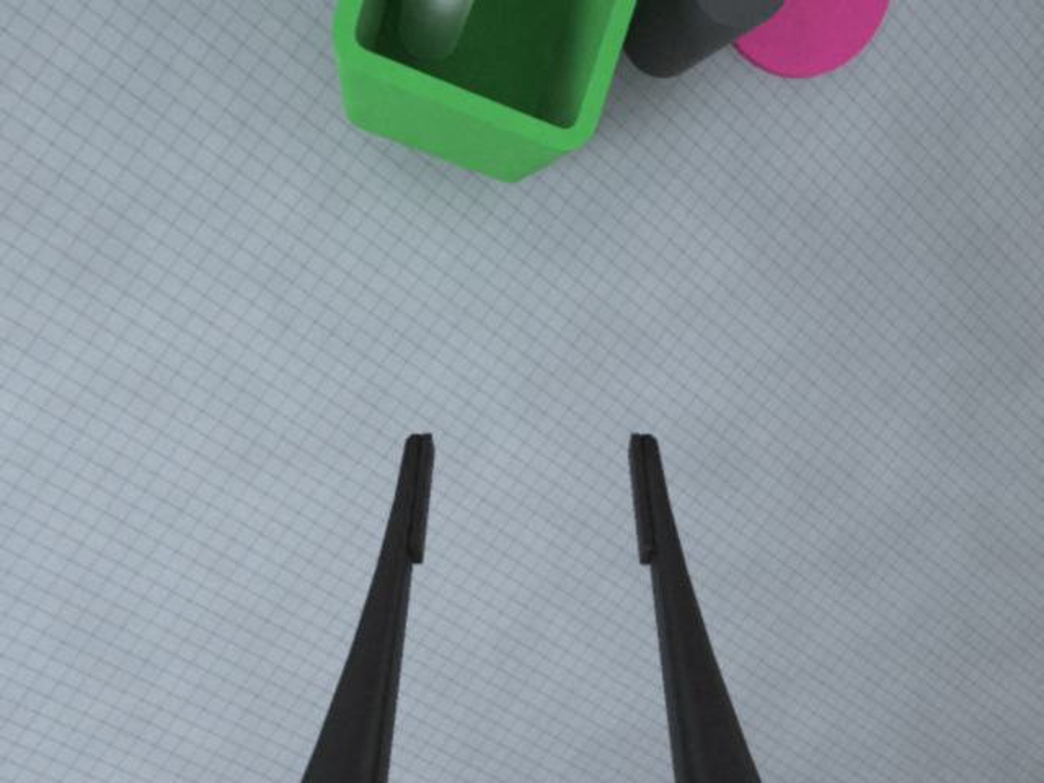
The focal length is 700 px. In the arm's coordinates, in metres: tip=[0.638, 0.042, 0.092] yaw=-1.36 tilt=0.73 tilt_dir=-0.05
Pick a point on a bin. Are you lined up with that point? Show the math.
Bin: at (495, 62)
Spot straight below the gripper: (446, 350)
Offset right in the picture ~ 0.023 m
Offset up in the picture ~ 0.122 m
Picture right, in the arm's axes = (cos(yaw), sin(yaw)) = (cos(-1.36), sin(-1.36)) = (0.209, -0.978)
Picture up, in the arm's axes = (-sin(yaw), cos(yaw)) = (0.978, 0.209)
Move = offset right * picture right + offset up * picture up = 0.023 * (0.209, -0.978) + 0.122 * (0.978, 0.209) = (0.124, 0.003) m
Target = tip + move = (0.638, 0.042) + (0.124, 0.003) = (0.762, 0.045) m
Distance to move = sqrt(0.124**2 + 0.003**2) = 0.124 m
Lined up (within 0.02 m)? 0.124 >= 0.02, so no
